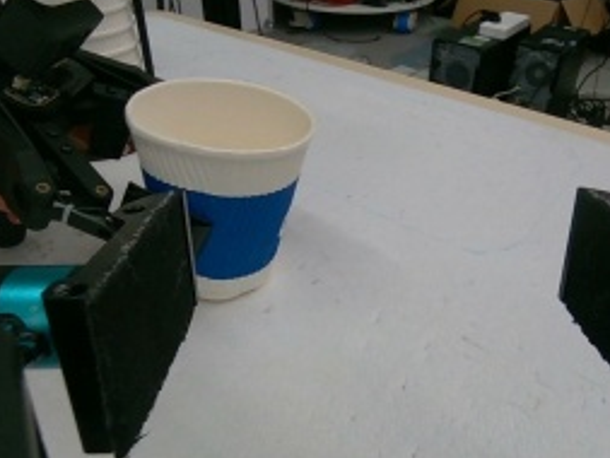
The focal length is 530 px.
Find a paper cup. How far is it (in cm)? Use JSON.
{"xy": [223, 133], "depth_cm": 26.8}
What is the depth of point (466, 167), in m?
0.388
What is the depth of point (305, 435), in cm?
21.2
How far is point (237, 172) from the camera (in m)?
0.217
